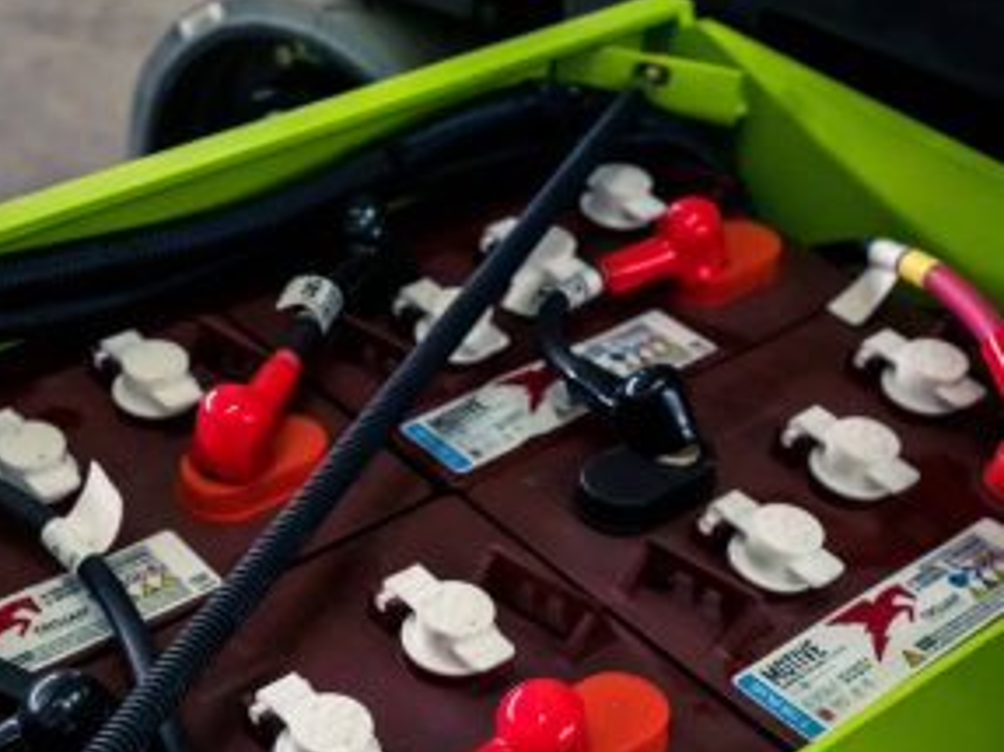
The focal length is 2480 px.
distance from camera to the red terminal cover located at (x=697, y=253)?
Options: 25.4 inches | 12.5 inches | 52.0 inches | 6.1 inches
52.0 inches
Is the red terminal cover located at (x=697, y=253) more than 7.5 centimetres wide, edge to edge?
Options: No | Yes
No
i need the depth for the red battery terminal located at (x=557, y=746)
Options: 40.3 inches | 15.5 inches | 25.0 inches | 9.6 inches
40.3 inches
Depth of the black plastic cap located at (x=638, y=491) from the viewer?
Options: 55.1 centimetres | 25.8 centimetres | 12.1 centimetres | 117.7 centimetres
117.7 centimetres
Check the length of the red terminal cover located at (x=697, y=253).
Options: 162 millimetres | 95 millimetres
95 millimetres
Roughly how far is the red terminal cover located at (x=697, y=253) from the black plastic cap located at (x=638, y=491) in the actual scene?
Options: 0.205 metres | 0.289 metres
0.205 metres
